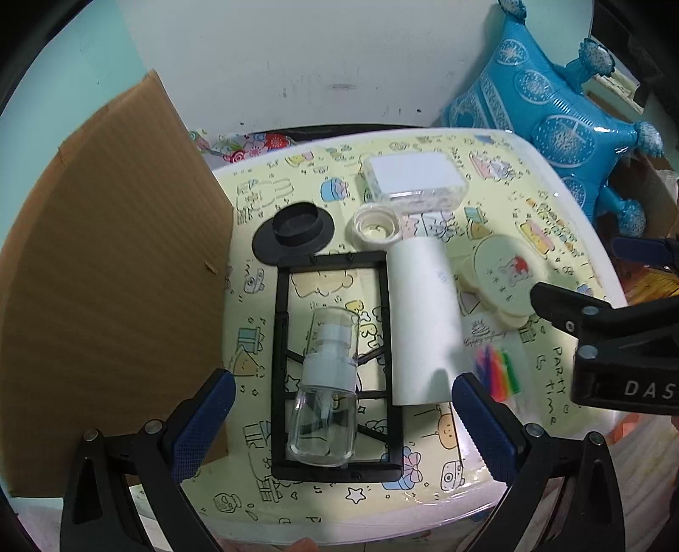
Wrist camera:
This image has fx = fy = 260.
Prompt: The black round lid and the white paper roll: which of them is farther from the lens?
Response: black round lid

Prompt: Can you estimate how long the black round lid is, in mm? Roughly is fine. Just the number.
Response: 75

